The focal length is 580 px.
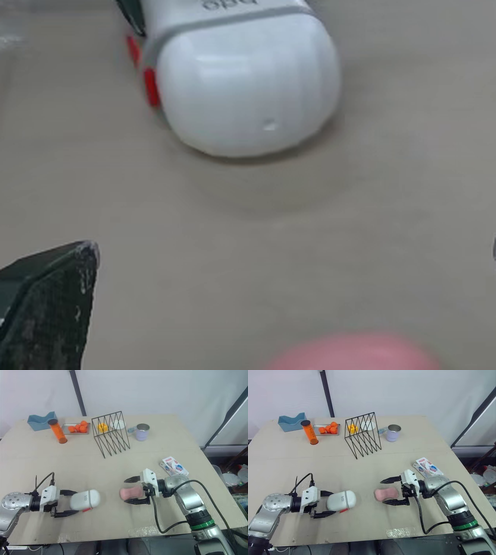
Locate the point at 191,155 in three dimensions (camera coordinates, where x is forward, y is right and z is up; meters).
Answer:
(0.229, -0.022, 0.011)

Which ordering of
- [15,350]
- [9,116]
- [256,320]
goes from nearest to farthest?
[15,350] < [256,320] < [9,116]

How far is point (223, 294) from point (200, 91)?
0.072 m

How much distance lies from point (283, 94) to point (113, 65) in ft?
0.344

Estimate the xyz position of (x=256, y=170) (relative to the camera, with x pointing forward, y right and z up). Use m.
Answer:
(0.223, 0.003, 0.005)

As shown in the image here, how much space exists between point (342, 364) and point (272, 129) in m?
0.099

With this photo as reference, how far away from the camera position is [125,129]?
0.796ft

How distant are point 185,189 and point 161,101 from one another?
0.035 metres

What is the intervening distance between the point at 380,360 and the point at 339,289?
0.153 ft

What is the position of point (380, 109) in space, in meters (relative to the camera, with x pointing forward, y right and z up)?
(0.249, 0.057, 0.033)

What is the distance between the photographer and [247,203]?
0.211 metres

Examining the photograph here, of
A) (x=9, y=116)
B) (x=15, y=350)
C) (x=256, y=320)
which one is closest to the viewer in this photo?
(x=15, y=350)

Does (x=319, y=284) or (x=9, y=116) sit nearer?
(x=319, y=284)

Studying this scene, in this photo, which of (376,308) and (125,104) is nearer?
(376,308)

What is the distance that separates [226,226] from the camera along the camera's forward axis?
0.203 meters

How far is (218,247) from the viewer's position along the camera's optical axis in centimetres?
19.6

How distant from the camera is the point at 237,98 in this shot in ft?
0.672

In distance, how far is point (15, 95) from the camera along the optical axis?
0.857ft

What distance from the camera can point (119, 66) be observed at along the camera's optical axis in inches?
10.81

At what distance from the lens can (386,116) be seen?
24.6cm

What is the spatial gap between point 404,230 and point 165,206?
8.5 centimetres

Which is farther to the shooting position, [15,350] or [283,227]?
[283,227]

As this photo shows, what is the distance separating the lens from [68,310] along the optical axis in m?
0.085
